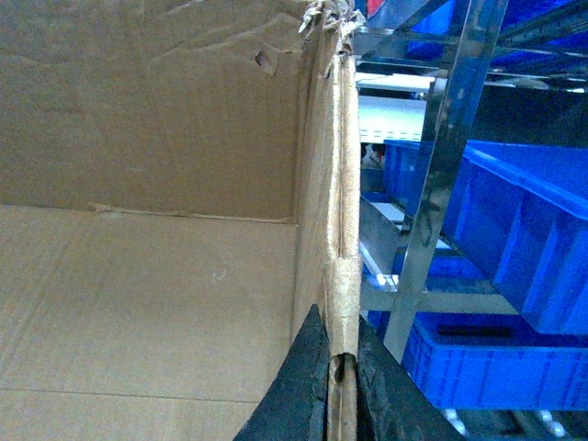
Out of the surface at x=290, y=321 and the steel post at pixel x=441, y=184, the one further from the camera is the steel post at pixel x=441, y=184.
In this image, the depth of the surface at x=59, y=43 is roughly 195 mm.
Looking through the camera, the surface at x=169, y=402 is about 235 mm away.
